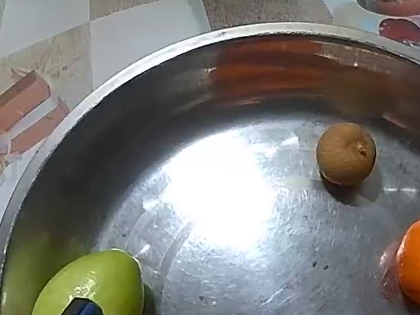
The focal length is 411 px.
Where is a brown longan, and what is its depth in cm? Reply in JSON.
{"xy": [345, 152], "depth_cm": 15.6}
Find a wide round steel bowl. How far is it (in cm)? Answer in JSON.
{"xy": [271, 40], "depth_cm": 16.6}
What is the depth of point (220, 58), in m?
0.168
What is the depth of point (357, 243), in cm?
16.6
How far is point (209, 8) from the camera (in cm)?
21.1
